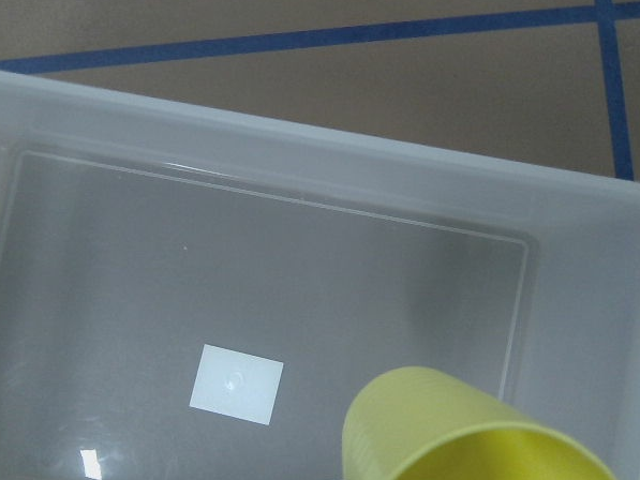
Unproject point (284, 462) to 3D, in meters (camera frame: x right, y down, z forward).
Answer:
(-0.019, 0.121, 0.270)

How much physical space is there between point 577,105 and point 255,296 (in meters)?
0.21

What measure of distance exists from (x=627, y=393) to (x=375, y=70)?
199mm

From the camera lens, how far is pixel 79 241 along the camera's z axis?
277 mm

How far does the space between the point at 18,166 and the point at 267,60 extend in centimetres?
15.2

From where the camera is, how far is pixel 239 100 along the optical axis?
28.1 cm

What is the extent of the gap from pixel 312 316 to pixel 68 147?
167 mm

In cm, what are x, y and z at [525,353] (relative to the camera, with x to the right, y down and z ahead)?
(11.2, 6.1, 27.0)

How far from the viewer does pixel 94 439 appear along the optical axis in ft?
0.89

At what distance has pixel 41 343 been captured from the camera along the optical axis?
27.4 centimetres

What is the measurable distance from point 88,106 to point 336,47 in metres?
0.14

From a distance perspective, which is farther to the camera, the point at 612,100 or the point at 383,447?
the point at 612,100

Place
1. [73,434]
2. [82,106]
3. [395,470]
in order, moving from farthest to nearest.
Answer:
1. [73,434]
2. [82,106]
3. [395,470]

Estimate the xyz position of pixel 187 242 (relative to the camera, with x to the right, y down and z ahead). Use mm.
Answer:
(-74, 2, 277)

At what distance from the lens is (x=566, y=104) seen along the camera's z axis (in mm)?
280

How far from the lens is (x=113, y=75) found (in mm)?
283

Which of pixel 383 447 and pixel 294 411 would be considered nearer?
pixel 383 447

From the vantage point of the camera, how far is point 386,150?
180 millimetres

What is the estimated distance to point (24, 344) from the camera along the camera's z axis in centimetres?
27.4

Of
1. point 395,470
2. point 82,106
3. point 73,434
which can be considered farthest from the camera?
point 73,434

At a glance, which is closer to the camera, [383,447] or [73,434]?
[383,447]

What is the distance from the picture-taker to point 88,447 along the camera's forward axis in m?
0.27

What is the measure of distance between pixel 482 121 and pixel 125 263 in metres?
0.21
